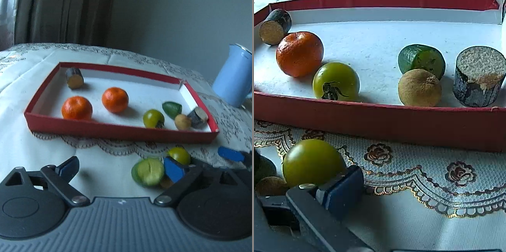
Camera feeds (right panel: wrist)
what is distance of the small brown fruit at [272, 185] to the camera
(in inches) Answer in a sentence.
The small brown fruit at [272, 185] sits 5.7 in from the camera.

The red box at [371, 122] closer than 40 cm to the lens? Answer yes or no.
yes

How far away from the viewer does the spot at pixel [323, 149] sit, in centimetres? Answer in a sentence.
The distance from the camera to the spot at pixel [323, 149] is 15.0 cm.

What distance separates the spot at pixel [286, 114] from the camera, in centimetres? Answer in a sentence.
Seen from the camera, the spot at pixel [286, 114] lies at a depth of 20.0 cm.

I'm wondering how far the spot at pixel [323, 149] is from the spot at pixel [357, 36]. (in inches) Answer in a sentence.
Going straight from the spot at pixel [357, 36] to the spot at pixel [323, 149] covers 7.4 in.

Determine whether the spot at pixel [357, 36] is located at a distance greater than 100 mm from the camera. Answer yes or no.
yes

